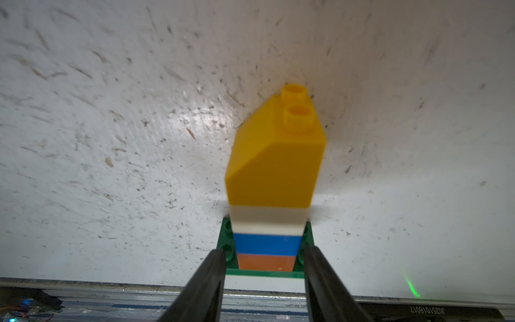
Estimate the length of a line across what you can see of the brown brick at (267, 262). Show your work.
Physical size ≈ 3.3 cm
Opposite edges: (238, 261), (294, 264)
Size in the image = √((294 - 238)² + (264 - 261)²) = 56 px
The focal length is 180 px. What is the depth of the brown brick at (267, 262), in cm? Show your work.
Depth = focal length · physical size / size in the image = 180 · 3.3 / 56 = 10.6 cm
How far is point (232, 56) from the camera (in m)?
0.070
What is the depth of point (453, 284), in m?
0.207
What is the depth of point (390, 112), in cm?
8.3
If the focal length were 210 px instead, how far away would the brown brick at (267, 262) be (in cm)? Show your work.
Depth = focal length · physical size / size in the image = 210 · 3.3 / 56 = 12.4 cm
